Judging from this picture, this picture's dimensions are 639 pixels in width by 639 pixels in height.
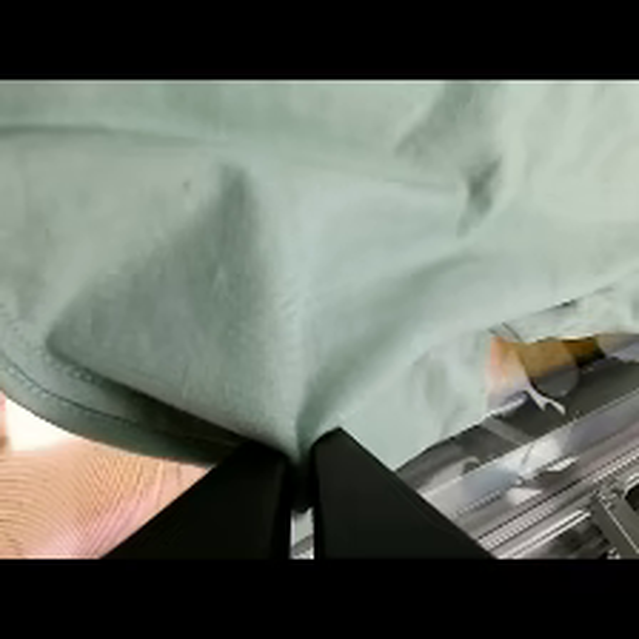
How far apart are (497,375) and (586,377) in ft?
0.348

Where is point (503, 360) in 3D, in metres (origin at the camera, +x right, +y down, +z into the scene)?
(0.122, 0.018, 0.407)

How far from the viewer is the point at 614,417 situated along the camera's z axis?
509 mm

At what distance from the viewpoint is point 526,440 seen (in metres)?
0.441

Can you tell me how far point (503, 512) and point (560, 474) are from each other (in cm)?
6.5

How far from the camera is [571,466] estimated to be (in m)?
0.514

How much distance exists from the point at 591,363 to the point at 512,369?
0.326ft

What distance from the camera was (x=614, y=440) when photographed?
539 millimetres

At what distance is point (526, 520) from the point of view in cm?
50.4

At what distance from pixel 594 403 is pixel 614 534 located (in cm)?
10.9

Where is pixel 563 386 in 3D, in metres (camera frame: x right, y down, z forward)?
(0.180, 0.038, 0.465)

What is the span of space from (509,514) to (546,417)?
8.2cm

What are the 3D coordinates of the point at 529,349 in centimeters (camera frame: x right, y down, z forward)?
(14.2, 1.2, 42.1)

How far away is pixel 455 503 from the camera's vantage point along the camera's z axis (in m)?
0.424

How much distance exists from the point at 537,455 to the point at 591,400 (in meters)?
0.059

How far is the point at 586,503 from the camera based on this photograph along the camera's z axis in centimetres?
53.1

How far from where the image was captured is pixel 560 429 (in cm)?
45.9

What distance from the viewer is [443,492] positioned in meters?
0.407
